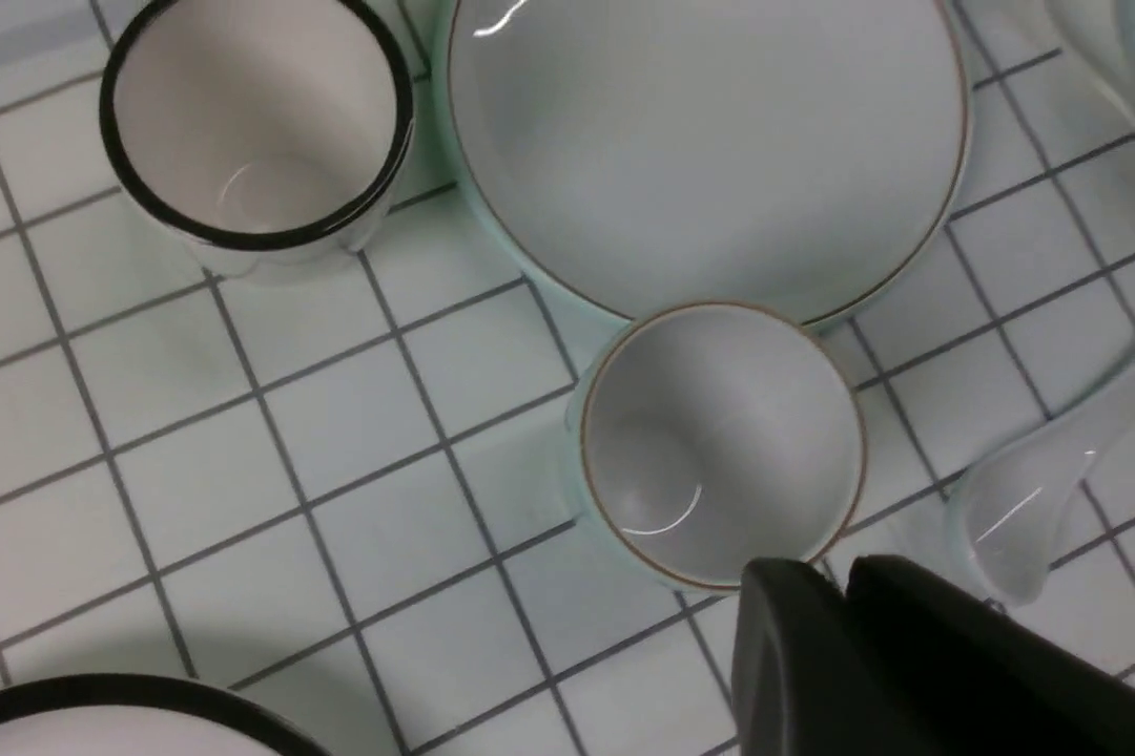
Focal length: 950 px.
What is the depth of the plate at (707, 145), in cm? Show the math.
True size ≈ 17.4 cm
Edge pixels: (454, 162), (964, 162)
Apparent size = 964 − 454 = 510 px
Distance = focal length × true size ÷ apparent size = 950 × 17.4 ÷ 510 = 32.4 cm
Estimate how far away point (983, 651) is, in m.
0.091
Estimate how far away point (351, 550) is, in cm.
29.0
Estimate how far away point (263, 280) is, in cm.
29.1
